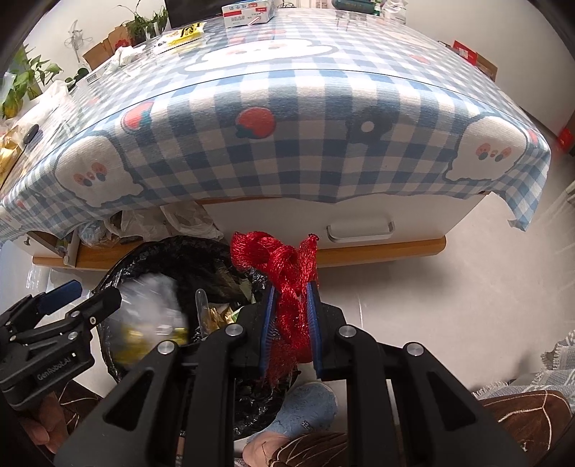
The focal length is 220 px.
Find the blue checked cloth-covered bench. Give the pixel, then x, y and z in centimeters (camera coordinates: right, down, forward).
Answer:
[288, 144], at (-0.3, -5.5, 12.8)

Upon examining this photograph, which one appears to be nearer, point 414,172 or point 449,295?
point 414,172

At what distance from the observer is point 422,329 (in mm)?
456

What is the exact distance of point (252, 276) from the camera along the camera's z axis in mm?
260

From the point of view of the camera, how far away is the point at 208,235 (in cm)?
28.8

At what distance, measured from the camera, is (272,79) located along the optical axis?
0.100 m

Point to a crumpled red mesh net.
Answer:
(284, 266)

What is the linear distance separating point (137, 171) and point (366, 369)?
18.0cm

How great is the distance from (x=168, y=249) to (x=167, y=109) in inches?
9.01

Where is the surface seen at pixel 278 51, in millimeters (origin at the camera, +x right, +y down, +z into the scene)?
(-11, -142, 129)

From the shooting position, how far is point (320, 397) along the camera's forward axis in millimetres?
360

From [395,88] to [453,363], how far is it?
2.127 feet

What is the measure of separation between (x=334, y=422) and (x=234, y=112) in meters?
0.572

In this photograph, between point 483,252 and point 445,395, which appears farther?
point 483,252

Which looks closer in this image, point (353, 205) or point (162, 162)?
point (162, 162)

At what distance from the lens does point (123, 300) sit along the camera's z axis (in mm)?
255

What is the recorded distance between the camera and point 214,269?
31.7 cm

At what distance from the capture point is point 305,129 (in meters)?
0.118

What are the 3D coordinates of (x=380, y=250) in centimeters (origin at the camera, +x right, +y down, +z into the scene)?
(15.3, 2.9, 36.8)
